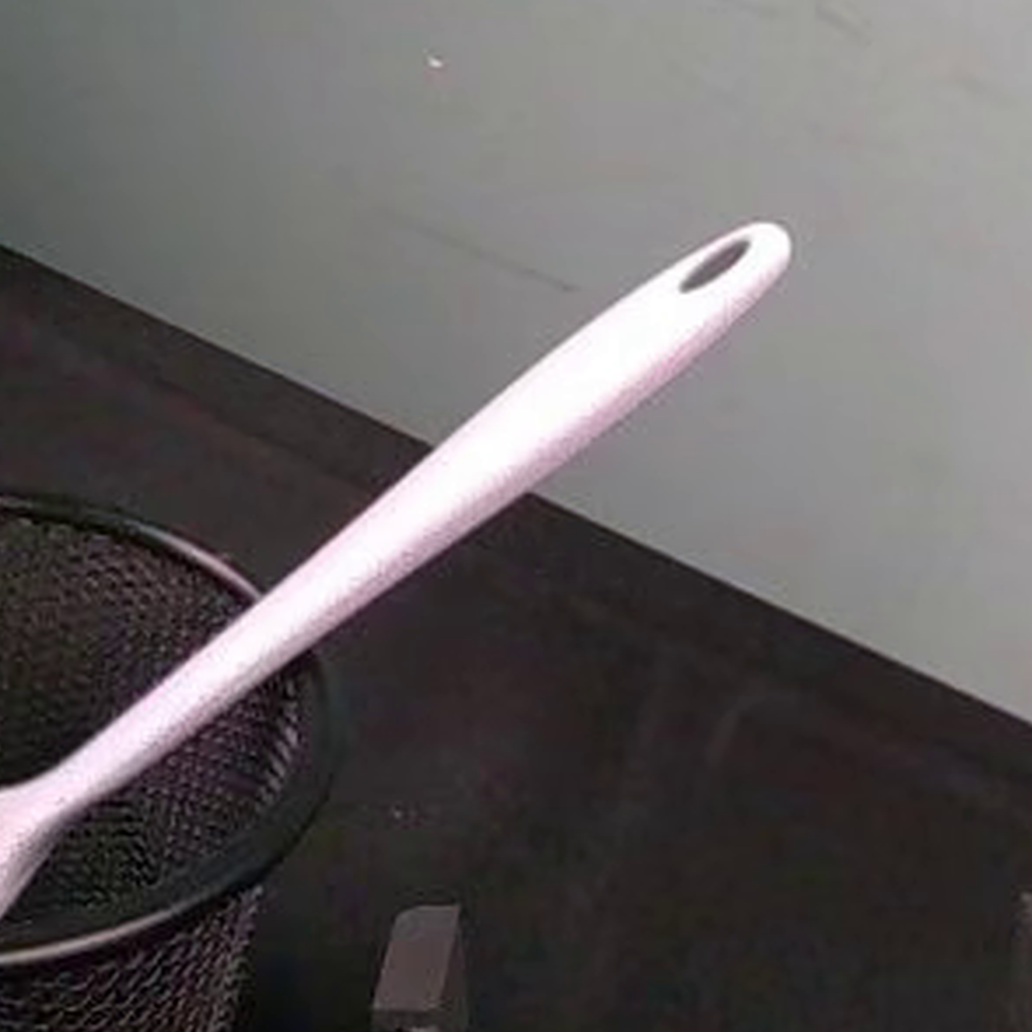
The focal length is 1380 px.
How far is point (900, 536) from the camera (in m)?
0.756
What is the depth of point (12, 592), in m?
0.225
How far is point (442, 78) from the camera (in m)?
0.738
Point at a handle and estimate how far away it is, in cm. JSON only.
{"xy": [620, 358], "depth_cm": 18.8}
